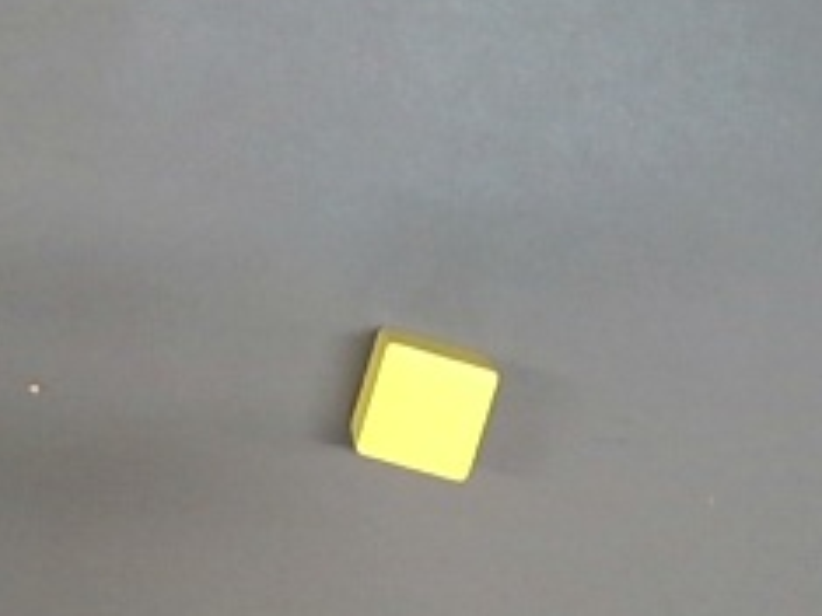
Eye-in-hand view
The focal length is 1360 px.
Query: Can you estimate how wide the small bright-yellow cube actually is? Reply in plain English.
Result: Probably around 54 millimetres.
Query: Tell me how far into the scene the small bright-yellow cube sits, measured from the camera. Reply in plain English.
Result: Roughly 569 millimetres from the viewpoint.
